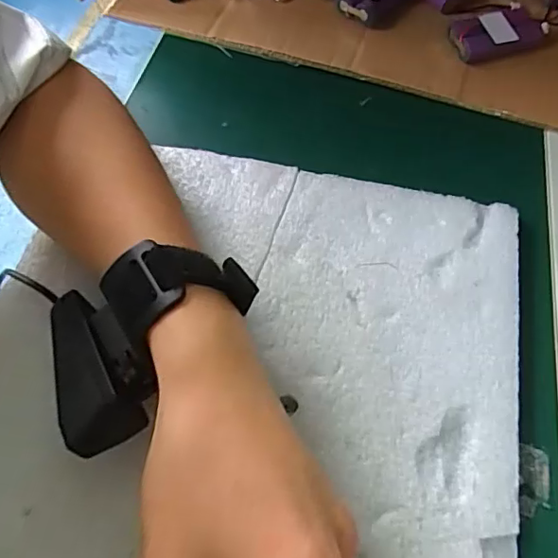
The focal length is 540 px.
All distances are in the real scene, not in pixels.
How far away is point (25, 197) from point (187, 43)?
173mm

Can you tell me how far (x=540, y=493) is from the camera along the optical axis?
0.274 metres

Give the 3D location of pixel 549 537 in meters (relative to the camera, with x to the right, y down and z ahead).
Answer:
(0.127, 0.114, 0.268)

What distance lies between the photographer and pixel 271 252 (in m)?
0.319

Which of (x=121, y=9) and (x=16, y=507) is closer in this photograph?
(x=16, y=507)

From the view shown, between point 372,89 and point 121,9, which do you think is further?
point 121,9

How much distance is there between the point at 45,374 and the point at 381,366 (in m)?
0.167

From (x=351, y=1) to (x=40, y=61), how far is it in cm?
22.7

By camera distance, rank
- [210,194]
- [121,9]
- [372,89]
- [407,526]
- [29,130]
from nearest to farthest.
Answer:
[407,526] < [29,130] < [210,194] < [372,89] < [121,9]

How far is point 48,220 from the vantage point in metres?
0.305

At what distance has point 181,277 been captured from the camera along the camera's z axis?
242 millimetres

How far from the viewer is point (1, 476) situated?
28.7cm

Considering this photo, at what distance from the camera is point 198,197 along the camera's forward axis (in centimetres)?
33.5

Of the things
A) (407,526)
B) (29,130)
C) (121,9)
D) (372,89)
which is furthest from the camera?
(121,9)

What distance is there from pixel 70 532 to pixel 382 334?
16.4 centimetres

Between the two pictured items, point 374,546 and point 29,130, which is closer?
point 374,546

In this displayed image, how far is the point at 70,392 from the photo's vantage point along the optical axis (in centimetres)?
26.3

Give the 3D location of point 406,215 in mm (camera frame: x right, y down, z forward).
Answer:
(79, -41, 322)

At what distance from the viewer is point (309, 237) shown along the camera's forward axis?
32.1 centimetres

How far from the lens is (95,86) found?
31.0cm

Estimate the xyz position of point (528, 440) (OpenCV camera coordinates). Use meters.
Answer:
(0.126, 0.077, 0.281)

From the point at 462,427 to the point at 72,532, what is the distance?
0.182 meters

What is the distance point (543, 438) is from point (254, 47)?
31.4cm
